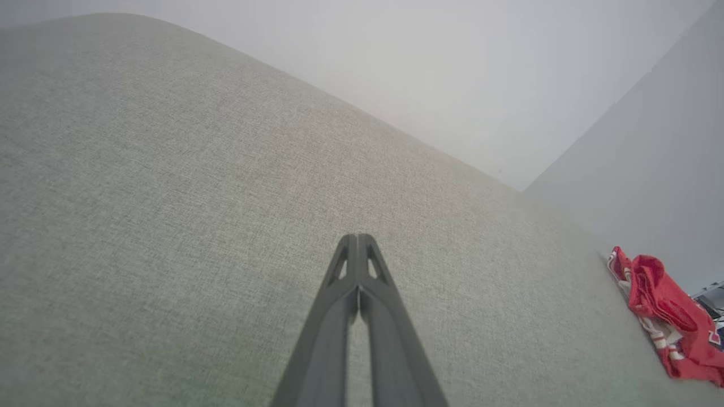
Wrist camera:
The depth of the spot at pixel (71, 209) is 0.16 metres.
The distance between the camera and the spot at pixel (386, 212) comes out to 0.27 metres.
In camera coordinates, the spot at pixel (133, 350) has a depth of 0.13 metres.
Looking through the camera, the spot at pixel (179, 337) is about 0.14 metres away.
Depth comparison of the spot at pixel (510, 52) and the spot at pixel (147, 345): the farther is the spot at pixel (510, 52).
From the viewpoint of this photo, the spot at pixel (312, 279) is 0.19 metres away.
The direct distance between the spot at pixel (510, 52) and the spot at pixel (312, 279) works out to 0.63 metres.
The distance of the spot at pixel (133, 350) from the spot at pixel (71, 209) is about 0.10 metres.
